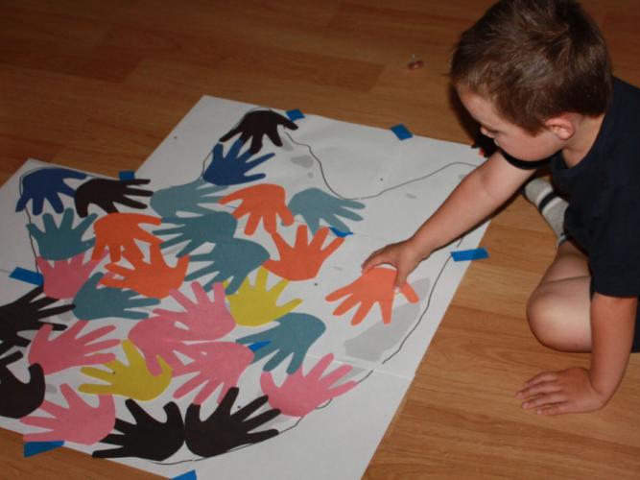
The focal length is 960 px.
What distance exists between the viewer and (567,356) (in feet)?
3.96

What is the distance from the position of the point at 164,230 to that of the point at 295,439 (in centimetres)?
42

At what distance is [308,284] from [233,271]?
0.11 m

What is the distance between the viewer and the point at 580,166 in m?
1.03

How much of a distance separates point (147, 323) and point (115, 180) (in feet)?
1.04

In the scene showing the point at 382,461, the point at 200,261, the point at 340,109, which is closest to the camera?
the point at 382,461

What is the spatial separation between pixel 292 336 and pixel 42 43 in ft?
2.90

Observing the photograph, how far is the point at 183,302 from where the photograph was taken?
1.29 meters

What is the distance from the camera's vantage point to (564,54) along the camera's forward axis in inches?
36.6

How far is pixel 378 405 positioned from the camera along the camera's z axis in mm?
1156

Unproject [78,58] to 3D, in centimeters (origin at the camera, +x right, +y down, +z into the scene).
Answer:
(-44, -33, 176)

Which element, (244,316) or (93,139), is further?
(93,139)

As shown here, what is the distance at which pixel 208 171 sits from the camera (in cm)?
150

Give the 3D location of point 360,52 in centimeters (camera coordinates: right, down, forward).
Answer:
(7, -34, 174)

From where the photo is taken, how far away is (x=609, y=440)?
1.11 meters

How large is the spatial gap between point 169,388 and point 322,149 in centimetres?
51

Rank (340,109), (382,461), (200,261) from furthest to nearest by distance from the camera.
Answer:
(340,109), (200,261), (382,461)

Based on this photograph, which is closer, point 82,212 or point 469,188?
point 469,188

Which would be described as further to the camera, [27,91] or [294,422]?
[27,91]

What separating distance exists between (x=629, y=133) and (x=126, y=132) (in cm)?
87

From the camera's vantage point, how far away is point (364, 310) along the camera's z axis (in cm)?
127

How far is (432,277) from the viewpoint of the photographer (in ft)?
4.31

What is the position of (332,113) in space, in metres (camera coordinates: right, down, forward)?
(0.02, -0.21, 1.60)
